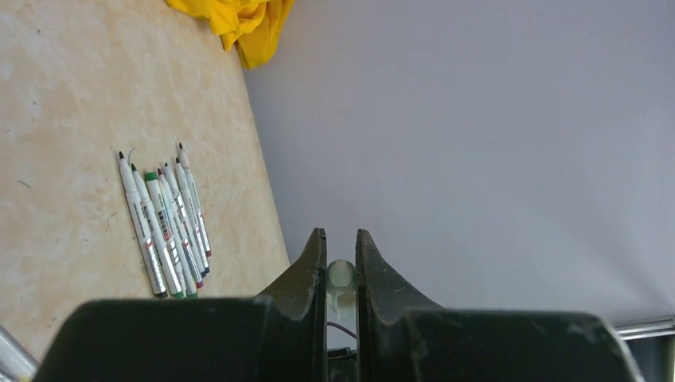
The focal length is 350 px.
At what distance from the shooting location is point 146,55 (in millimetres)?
360

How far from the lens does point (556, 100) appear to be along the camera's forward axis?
28.38 inches

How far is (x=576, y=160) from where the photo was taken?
2.437 ft

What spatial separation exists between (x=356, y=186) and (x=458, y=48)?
369mm

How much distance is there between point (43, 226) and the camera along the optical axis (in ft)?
0.704

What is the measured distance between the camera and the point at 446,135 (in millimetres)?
761

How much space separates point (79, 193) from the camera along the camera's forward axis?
9.68 inches

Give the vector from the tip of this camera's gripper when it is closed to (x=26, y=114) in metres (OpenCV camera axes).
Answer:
(-0.202, -0.068, 0.067)

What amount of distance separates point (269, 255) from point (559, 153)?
0.652 metres

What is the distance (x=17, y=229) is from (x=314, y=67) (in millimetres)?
628

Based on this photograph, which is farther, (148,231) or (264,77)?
(264,77)

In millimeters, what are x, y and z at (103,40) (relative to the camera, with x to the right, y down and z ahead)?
(-211, -133, 299)

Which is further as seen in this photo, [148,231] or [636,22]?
[636,22]

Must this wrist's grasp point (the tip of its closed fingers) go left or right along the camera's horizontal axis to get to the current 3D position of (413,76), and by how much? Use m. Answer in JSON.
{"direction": "right", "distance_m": 0.150}

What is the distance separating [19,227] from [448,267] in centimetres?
79.7

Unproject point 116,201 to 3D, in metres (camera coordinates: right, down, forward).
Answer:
(-0.187, 0.009, 0.282)

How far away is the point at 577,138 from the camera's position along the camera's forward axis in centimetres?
73.2

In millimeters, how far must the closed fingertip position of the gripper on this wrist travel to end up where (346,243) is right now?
707

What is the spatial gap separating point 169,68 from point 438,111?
539 mm

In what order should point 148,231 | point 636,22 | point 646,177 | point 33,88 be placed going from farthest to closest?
point 646,177 > point 636,22 > point 148,231 > point 33,88

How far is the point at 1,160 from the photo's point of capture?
197mm

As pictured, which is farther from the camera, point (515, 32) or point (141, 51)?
point (515, 32)

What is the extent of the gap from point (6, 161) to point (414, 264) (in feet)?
2.538

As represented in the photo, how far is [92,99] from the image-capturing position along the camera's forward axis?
10.80 inches

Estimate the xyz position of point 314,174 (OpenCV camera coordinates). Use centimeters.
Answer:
(-6.6, -3.8, 80.1)

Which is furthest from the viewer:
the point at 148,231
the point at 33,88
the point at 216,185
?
the point at 216,185

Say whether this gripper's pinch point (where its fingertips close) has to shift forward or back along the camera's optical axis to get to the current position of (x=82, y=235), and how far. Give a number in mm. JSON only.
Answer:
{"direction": "forward", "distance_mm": 93}
